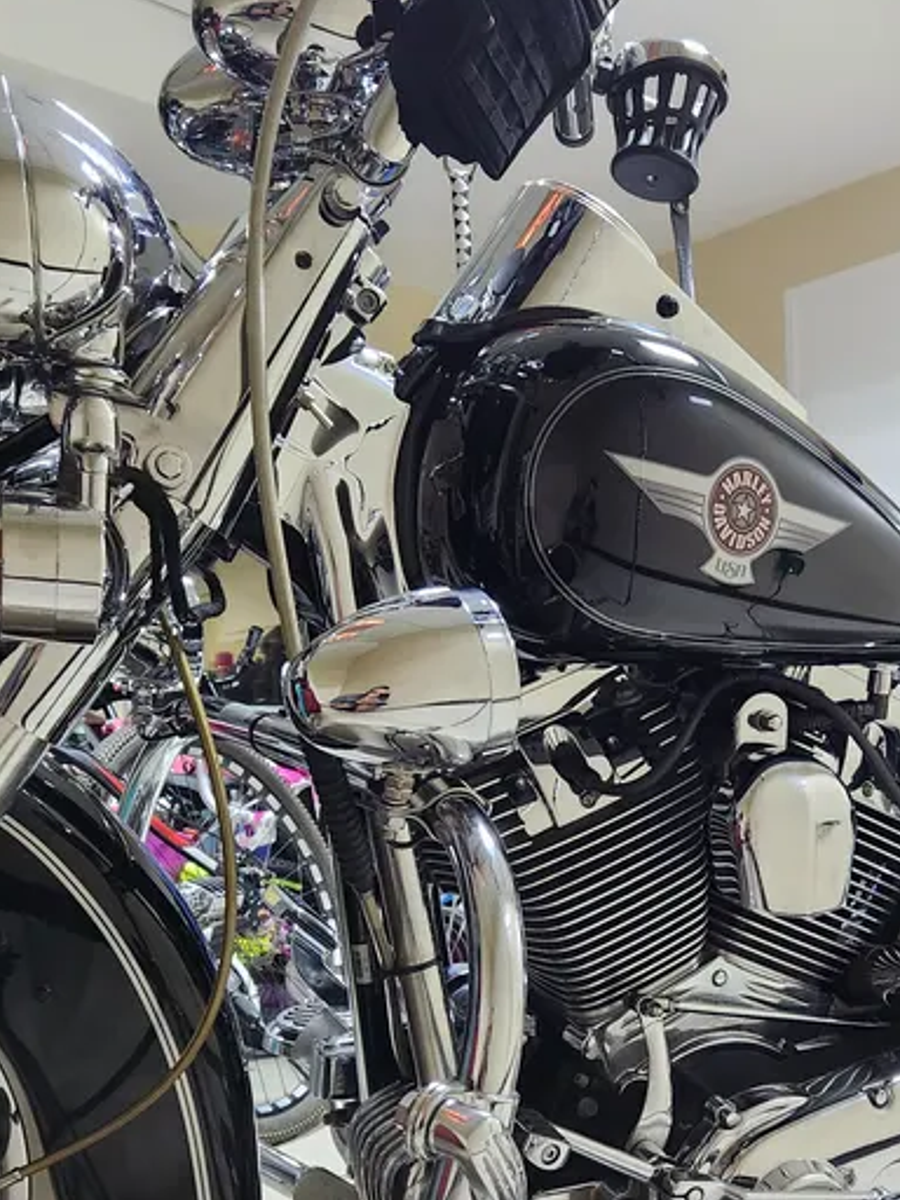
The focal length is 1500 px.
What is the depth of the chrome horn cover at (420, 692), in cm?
93.5
